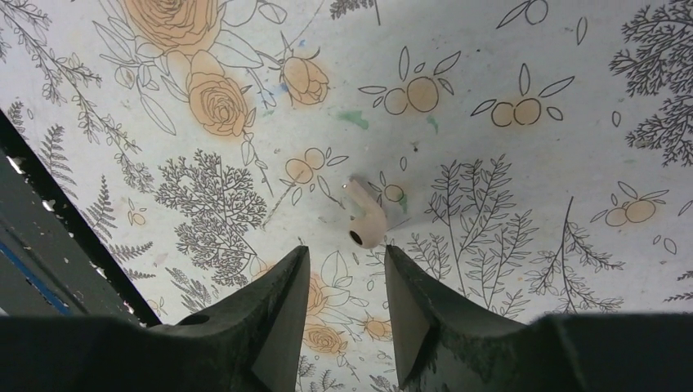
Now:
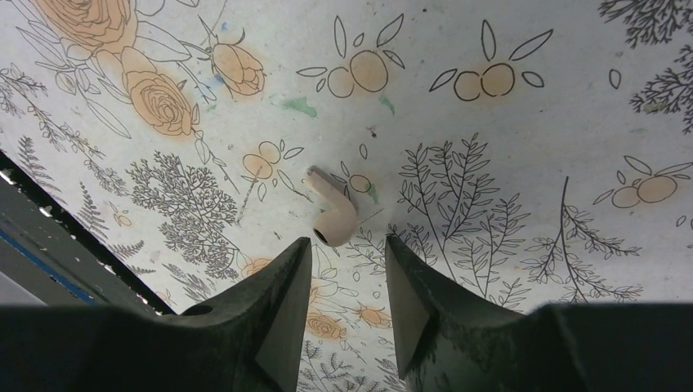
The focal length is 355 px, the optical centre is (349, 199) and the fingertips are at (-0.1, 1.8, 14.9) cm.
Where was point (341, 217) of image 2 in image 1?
[373, 223]
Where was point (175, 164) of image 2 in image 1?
[214, 164]
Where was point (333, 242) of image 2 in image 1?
[366, 247]
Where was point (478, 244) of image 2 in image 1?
[490, 255]
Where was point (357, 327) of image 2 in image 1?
[359, 340]
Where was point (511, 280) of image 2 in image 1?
[513, 291]
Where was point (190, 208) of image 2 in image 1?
[216, 209]
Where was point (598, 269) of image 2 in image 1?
[589, 282]
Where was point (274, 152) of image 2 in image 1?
[319, 158]
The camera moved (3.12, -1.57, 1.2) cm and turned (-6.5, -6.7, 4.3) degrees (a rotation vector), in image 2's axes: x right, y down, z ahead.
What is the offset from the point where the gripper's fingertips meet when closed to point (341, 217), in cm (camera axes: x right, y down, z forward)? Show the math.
Same point in image 1: (373, 223)
Lens distortion: small
With the camera's turn undone = (373, 223) rotated by (6.5, 6.7, -4.3) degrees = (415, 179)
Disparity in x = 415 - 341 = 74 px
Pixels from centre = 415 - 349 = 66 px
Depth = (focal length * move right - pixels from centre * move ahead) / disparity = (355 * 3.12 - 66 * 1.2) / 74 = (1107.6 - 79.2) / 74 = 1028.4 / 74 = 13.9 cm
Right of the camera = (x - centre x) * depth / focal length = (341 - 349) * 13.9 / 355 = -0.3 cm
Down from the camera = (y - centre y) * depth / focal length = (217 - 199) * 13.9 / 355 = 0.7 cm
From the fingertips = (right, down, depth) - fingertips = (-0.3, 0.7, 13.9) - (-0.1, 1.8, 14.9) = (-0.2, -1.1, -1.0) cm
Between the fingers? maybe
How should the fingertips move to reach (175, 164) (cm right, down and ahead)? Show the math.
Same point in image 1: (214, 164)
Lens distortion: small
With the camera's turn undone = (214, 164) rotated by (6.5, 6.7, -4.3) degrees = (254, 133)
Disparity in x = 254 - 175 = 79 px
Pixels from centre = 254 - 349 = -95 px
Depth = (focal length * move right - pixels from centre * move ahead) / disparity = (355 * 3.12 - (-95) * 1.2) / 79 = (1107.6 - (-114)) / 79 = 1221.6 / 79 = 15.5 cm
Right of the camera = (x - centre x) * depth / focal length = (175 - 349) * 15.5 / 355 = -7.6 cm
Down from the camera = (y - centre y) * depth / focal length = (164 - 199) * 15.5 / 355 = -1.5 cm
From the fingertips = (right, down, depth) - fingertips = (-7.6, -1.5, 15.5) - (-0.1, 1.8, 14.9) = (-7.5, -3.3, 0.6) cm
Between the fingers? no
